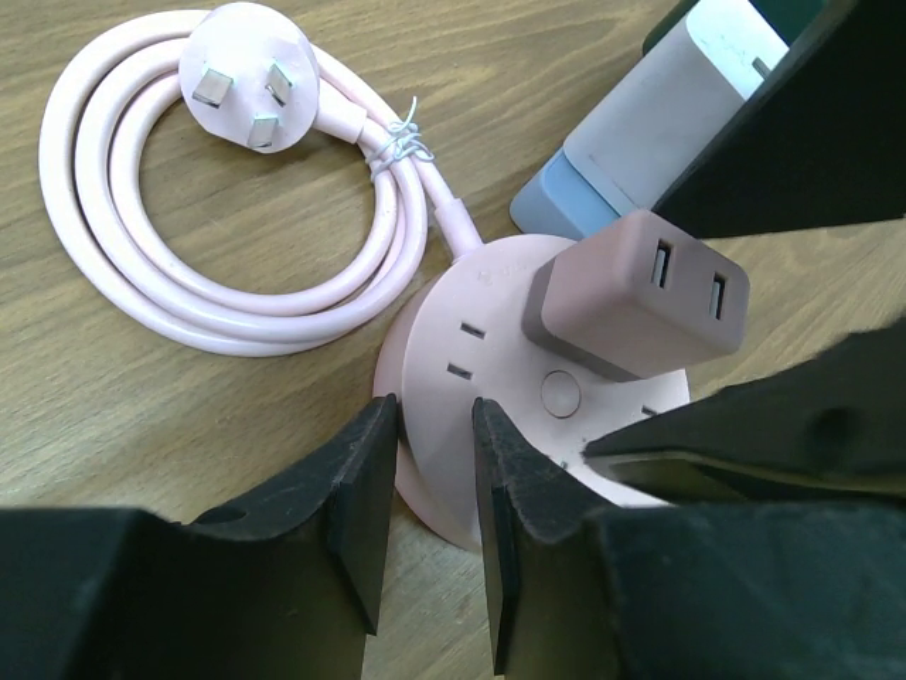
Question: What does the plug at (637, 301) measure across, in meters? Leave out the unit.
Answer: 0.054

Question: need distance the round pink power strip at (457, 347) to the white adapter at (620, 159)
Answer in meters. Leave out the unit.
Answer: 0.081

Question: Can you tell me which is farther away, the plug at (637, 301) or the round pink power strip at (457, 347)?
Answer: round pink power strip

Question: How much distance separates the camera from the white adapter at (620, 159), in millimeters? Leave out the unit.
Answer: 176

